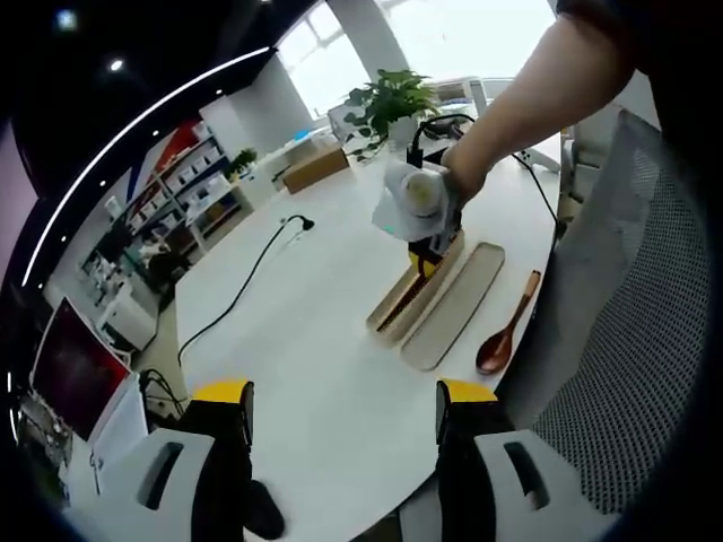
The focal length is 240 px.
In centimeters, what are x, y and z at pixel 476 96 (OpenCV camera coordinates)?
(58.6, -85.6, 80.8)

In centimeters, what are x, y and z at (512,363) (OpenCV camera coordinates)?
(19.0, 10.9, 22.8)

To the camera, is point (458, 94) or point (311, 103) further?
point (311, 103)

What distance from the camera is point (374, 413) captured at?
260 millimetres

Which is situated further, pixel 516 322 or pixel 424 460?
pixel 516 322

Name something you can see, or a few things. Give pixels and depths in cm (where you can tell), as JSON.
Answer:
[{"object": "potted plant", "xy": [391, 103], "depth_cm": 79.6}, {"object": "black cable", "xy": [244, 287]}]

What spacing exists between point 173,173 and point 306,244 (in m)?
4.921

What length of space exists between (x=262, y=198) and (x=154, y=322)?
237.9cm

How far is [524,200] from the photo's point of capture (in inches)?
16.00

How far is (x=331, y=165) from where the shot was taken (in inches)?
37.89

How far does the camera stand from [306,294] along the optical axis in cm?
47.7

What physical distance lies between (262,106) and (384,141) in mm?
4707

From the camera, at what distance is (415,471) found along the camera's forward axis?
188 millimetres

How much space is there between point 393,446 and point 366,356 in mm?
136

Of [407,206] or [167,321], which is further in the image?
[167,321]

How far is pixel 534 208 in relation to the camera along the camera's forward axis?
14.94 inches

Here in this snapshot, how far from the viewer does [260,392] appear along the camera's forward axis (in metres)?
0.344

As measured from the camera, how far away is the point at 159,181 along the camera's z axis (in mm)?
3321
